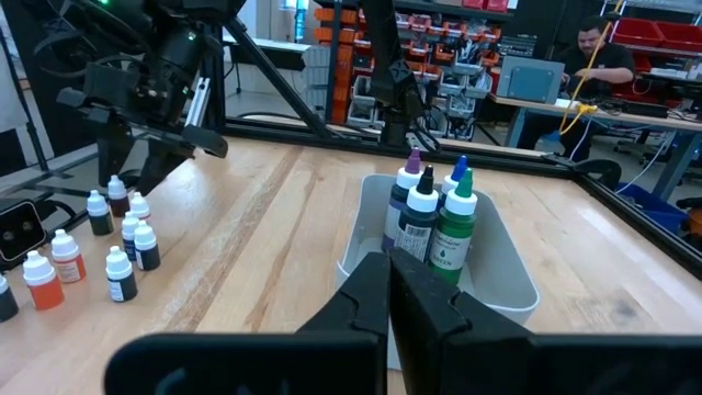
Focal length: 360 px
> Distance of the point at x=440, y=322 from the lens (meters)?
approximately 0.063m
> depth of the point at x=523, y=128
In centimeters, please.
approximately 245.1cm
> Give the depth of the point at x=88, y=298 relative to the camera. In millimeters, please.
approximately 294mm
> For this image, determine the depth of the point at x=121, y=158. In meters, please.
approximately 0.410m
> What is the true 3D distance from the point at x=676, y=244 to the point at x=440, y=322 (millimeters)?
approximately 582mm
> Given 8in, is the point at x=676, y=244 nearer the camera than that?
no
